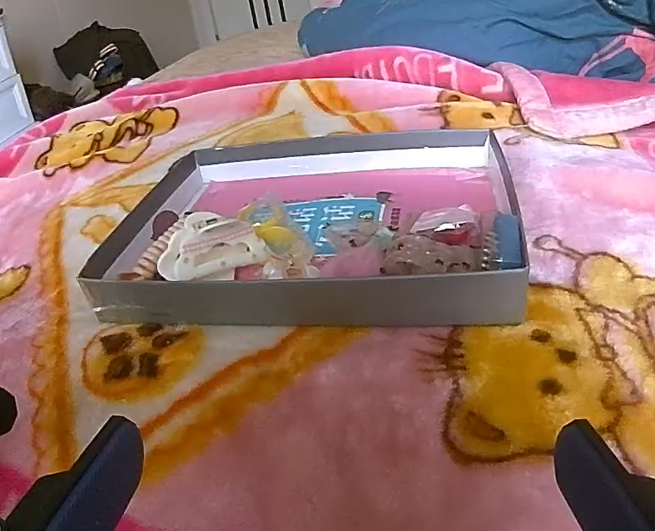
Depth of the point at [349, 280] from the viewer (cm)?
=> ~29.0 centimetres.
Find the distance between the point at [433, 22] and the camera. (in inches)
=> ~24.9 inches.
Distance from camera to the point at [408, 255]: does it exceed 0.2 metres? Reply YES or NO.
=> YES.
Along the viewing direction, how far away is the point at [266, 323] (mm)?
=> ~322 millimetres.
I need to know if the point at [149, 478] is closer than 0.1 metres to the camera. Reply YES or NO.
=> NO.
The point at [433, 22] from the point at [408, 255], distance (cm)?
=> ~49.0 centimetres.
